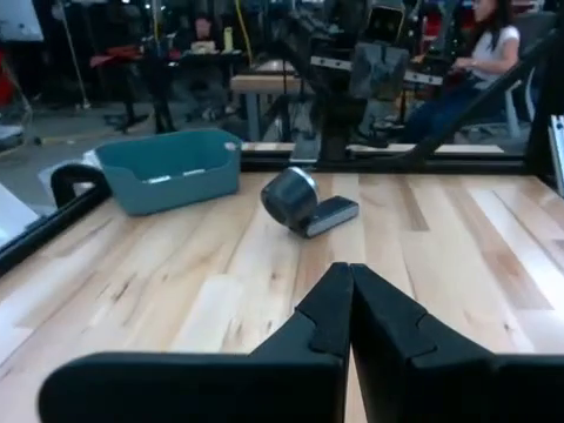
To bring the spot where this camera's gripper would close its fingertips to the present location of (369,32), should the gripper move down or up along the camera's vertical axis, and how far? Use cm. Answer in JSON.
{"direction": "up", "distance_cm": 24.5}

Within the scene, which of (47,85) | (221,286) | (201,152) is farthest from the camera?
(47,85)

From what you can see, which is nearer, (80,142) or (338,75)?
(338,75)

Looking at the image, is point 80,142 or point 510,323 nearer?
point 510,323

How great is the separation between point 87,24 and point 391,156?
15.370 feet

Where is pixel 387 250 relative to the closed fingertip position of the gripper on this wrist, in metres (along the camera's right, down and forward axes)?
(0.109, 0.028, 0.346)

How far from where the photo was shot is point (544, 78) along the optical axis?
0.599 meters

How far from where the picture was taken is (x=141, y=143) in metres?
0.657

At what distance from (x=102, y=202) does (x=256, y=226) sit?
0.270 m

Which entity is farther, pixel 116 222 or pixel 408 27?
pixel 116 222

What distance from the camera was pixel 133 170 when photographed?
657mm

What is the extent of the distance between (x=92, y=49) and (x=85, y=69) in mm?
267

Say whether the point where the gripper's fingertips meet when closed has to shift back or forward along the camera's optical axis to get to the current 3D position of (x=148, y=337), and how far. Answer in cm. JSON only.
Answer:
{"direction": "forward", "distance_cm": 24.0}

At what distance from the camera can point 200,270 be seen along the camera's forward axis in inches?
17.35

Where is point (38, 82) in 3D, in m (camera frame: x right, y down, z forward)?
(-2.842, -1.507, 4.703)

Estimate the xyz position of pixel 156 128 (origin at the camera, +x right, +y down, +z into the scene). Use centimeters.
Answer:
(-118.8, -79.3, 376.6)

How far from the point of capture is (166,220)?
0.562 metres

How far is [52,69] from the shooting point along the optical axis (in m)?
4.668

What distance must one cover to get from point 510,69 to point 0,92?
4833 millimetres

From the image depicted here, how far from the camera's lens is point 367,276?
91mm

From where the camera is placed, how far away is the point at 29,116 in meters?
4.191

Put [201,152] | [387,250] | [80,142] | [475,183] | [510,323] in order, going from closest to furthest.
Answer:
1. [510,323]
2. [387,250]
3. [475,183]
4. [201,152]
5. [80,142]

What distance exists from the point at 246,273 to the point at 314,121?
36.4 cm

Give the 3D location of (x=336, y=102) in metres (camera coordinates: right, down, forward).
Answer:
(0.093, -0.182, 0.633)

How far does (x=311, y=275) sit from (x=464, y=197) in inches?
12.56

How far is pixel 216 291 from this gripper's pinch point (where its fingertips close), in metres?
0.313

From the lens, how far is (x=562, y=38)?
1.865 ft
